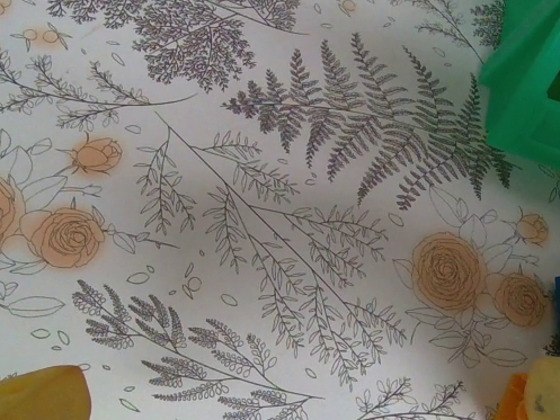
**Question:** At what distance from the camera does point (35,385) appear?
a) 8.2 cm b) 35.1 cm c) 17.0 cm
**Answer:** a

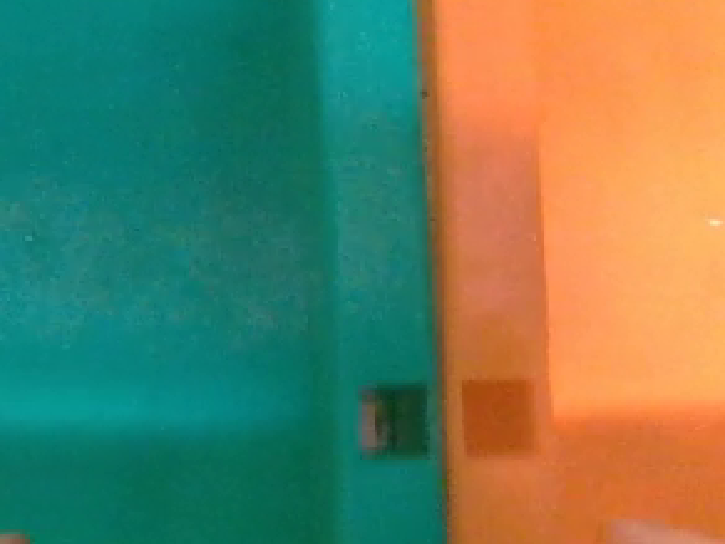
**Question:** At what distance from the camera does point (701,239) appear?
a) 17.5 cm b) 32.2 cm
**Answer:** a

